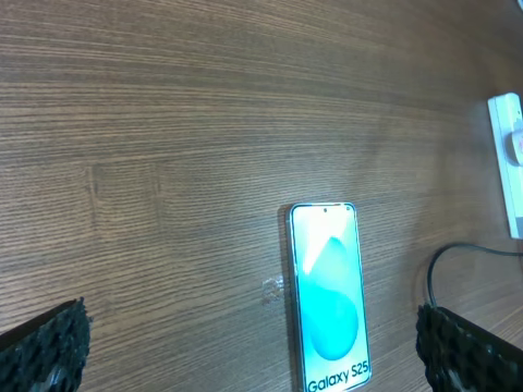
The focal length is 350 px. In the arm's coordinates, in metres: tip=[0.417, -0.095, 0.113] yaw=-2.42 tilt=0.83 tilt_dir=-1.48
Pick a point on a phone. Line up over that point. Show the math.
Phone: pixel (330, 296)
Spot straight below the gripper: (136, 289)
Error right in the image: about 0.144 m
Error up in the image: about -0.009 m
Image right, in the arm's axes = (cos(yaw), sin(yaw)) = (cos(-2.42), sin(-2.42)) = (-0.751, -0.661)
Image up, in the arm's axes = (-sin(yaw), cos(yaw)) = (0.661, -0.751)
Move = error right * image right + error up * image up = 0.144 * (-0.751, -0.661) + (-0.009) * (0.661, -0.751) = (-0.114, -0.088) m
Target = tip + move = (0.417, -0.095) + (-0.114, -0.088) = (0.303, -0.183) m
Length of the move = sqrt((-0.114)^2 + (-0.088)^2) = 0.144 m
Lined up before the move (within 0.02 m)? 0.144 >= 0.02, so no
